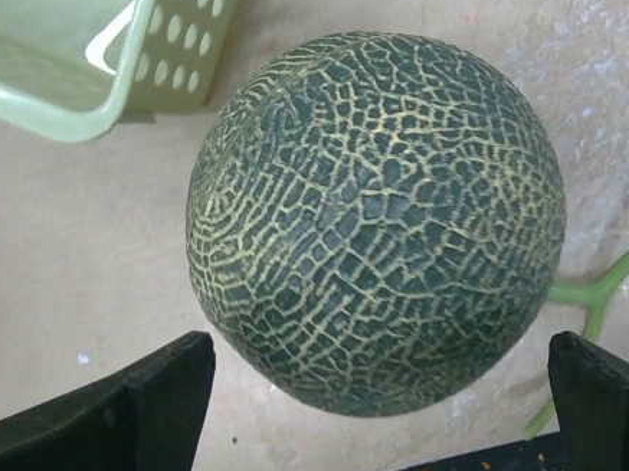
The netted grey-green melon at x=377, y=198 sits 1.9 in from the gripper's fingertips.
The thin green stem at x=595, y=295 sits 5.5 in from the gripper's fingertips.
